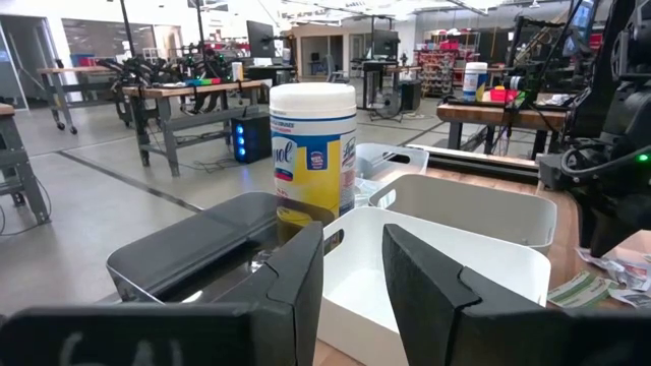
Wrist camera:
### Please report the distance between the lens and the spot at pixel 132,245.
About 30.7 cm.

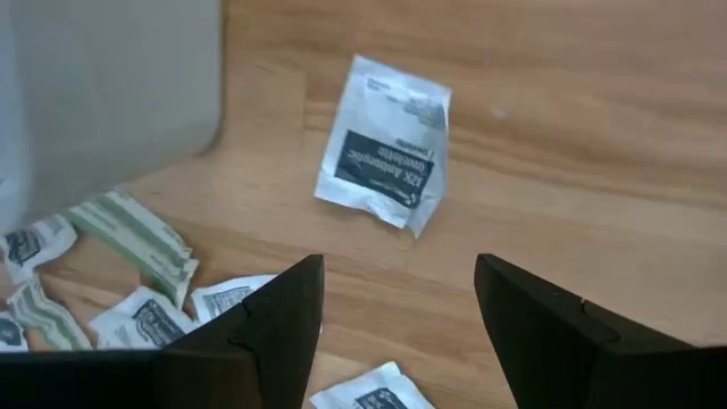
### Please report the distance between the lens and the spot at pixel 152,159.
About 12.3 cm.

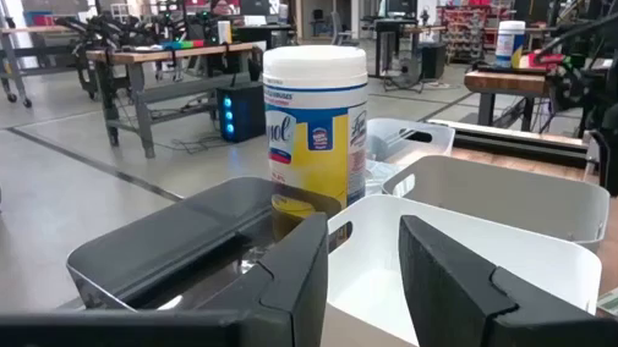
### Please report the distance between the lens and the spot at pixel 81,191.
About 265.1 cm.

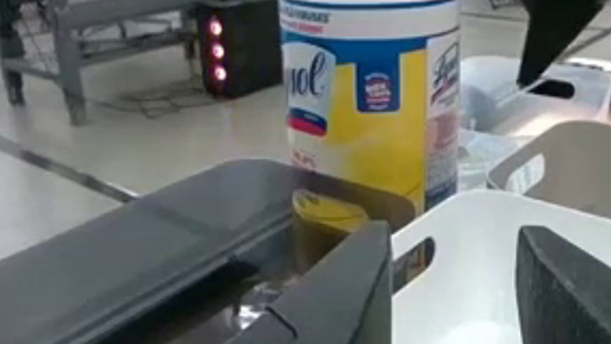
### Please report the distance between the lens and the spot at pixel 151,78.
About 390.9 cm.

